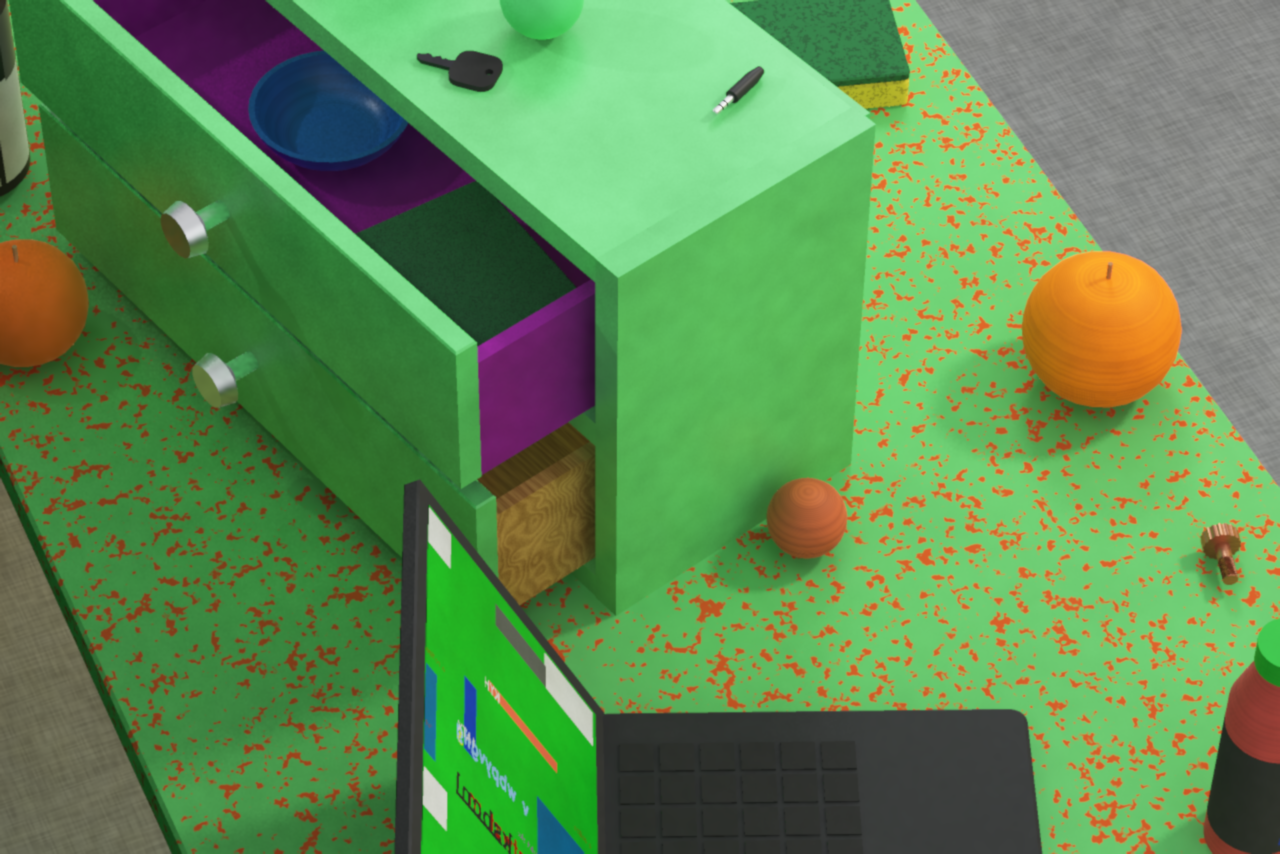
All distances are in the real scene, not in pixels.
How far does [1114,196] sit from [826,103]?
1.574 meters

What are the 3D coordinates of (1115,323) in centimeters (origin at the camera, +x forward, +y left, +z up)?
(194.4, -23.7, 5.2)

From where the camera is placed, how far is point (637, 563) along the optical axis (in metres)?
1.885

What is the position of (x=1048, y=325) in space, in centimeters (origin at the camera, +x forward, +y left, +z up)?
(195.7, -20.5, 5.1)

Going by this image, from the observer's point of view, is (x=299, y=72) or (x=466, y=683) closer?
(x=466, y=683)

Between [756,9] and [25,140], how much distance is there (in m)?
0.409

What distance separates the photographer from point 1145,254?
3299mm

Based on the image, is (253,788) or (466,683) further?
(253,788)

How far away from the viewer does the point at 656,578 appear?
1.906 m

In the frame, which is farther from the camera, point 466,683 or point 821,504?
point 821,504

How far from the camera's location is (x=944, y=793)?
1.815 metres

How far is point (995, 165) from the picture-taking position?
2.117 m

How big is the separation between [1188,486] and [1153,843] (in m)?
0.225

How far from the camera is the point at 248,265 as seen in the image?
185.4 cm

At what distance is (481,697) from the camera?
1.707 metres

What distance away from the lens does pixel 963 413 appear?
6.541 ft

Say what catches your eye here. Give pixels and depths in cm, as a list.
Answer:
- bowl [321,115]: 194.7 cm
- key [468,69]: 181.4 cm

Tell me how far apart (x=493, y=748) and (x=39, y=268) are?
42.5 centimetres
